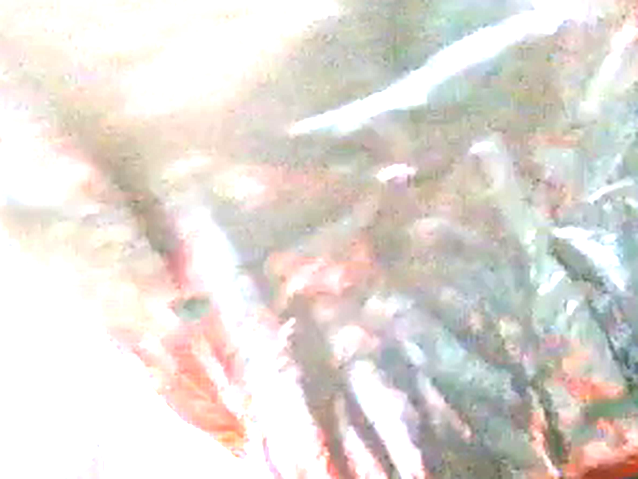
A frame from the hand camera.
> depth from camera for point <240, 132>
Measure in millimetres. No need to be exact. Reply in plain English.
Maybe 103 millimeters.
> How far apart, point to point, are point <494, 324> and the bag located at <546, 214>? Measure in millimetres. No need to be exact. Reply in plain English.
Close to 14 millimeters.
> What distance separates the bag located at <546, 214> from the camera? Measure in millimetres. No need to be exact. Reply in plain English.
Approximately 107 millimeters.
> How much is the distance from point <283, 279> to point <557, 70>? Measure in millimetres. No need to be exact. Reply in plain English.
About 38 millimeters, straight-line.
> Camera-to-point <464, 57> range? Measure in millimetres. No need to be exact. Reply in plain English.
103 millimeters from the camera.
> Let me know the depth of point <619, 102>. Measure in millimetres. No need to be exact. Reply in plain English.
It's roughly 105 millimeters from the lens.
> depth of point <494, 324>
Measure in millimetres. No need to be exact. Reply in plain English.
Looks like 110 millimeters.
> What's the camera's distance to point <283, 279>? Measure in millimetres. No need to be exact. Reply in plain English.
About 109 millimeters from the camera.
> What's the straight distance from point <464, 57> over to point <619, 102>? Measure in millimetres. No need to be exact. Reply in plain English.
Roughly 18 millimeters in a straight line.
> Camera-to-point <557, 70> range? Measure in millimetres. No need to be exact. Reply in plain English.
Maybe 104 millimeters.
